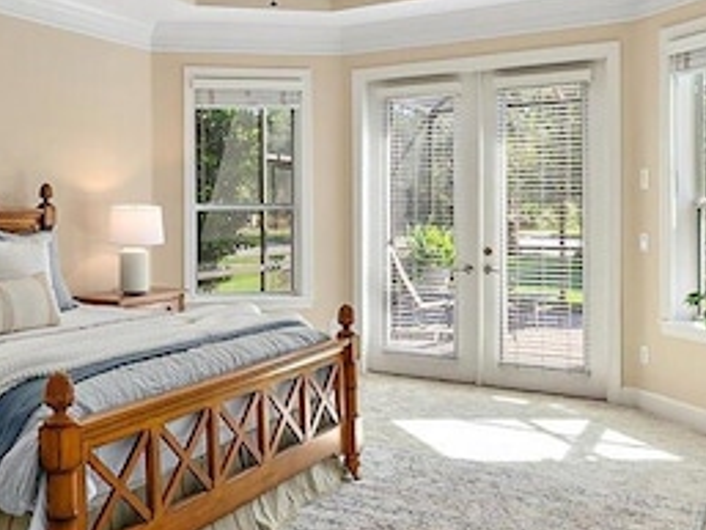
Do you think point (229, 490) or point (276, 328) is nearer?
point (229, 490)

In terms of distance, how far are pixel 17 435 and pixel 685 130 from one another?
4252 mm

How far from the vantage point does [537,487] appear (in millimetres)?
4185

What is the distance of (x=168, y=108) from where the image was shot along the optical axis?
6.23 meters

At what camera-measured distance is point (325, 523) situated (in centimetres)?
365

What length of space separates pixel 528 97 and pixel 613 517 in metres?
3.13

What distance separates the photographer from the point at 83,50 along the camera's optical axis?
217 inches

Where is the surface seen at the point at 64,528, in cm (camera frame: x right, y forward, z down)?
(-82, 245, 75)

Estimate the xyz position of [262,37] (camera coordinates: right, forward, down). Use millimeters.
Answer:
(-683, 6344, -1691)

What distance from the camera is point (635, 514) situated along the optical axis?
3.88 metres

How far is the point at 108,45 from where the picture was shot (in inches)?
226

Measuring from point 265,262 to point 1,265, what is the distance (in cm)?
269

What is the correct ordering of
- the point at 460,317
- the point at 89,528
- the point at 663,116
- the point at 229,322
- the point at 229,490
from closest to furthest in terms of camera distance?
the point at 89,528 → the point at 229,490 → the point at 229,322 → the point at 663,116 → the point at 460,317

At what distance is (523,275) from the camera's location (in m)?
6.20

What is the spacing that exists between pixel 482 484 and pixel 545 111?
284 centimetres

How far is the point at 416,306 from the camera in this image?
6588 mm

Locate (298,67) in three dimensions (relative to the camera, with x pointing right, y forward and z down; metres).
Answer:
(-0.43, 6.46, -1.48)

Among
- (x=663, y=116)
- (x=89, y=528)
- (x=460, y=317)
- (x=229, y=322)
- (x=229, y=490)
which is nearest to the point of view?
(x=89, y=528)

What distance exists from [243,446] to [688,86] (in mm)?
3514

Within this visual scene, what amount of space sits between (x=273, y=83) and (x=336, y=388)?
2.99 m

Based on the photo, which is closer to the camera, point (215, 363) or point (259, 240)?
point (215, 363)

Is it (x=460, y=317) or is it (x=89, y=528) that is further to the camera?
(x=460, y=317)

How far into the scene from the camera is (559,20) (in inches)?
231
